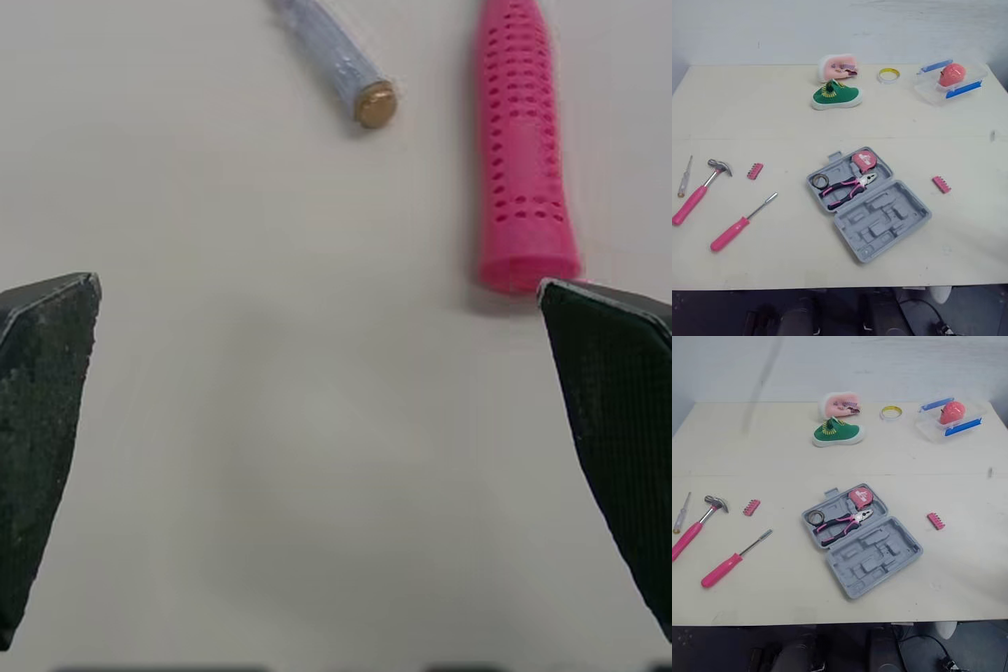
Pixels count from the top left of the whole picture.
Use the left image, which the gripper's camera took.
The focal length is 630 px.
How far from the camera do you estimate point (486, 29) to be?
191 millimetres

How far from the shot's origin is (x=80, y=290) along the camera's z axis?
90 mm

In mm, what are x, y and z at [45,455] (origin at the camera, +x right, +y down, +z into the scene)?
(-36, 15, 74)

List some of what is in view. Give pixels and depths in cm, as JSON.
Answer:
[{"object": "hammer handle", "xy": [523, 140], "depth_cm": 16.5}]

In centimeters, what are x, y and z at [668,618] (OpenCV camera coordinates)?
(3.7, 3.2, 7.0)

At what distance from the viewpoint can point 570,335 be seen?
0.092 m

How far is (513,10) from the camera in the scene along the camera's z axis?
0.189 metres

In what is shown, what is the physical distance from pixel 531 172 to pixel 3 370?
135mm

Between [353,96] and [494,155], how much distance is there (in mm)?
52

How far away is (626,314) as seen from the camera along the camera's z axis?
0.077m

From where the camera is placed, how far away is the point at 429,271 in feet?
0.527

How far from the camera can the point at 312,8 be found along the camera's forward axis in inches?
8.77

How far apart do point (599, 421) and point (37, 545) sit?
0.239 feet

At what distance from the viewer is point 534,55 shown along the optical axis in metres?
0.178
